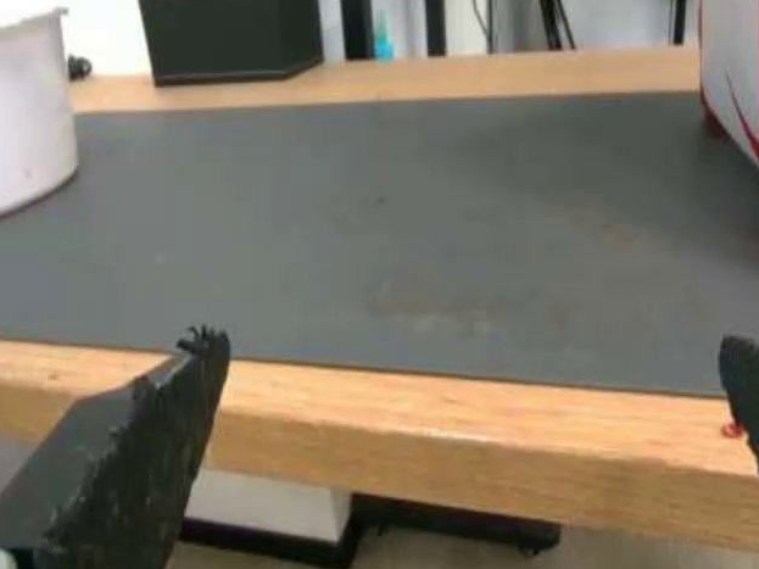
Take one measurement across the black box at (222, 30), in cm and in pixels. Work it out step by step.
Real span ≈ 22.5 cm
Opposite edges: (146, 38), (319, 20)
Span in pixels = sqrt((319 - 146)^2 + (38 - 20)^2) = 174 px
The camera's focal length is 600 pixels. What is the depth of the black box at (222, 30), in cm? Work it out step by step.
Distance from the camera = focal length * real span / span in pixels = 600 * 22.5 / 174 = 77.6 cm
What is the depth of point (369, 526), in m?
1.345
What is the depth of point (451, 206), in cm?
37.0
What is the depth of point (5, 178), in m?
0.395
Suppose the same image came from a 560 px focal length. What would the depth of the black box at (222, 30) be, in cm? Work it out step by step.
Distance from the camera = focal length * real span / span in pixels = 560 * 22.5 / 174 = 72.4 cm
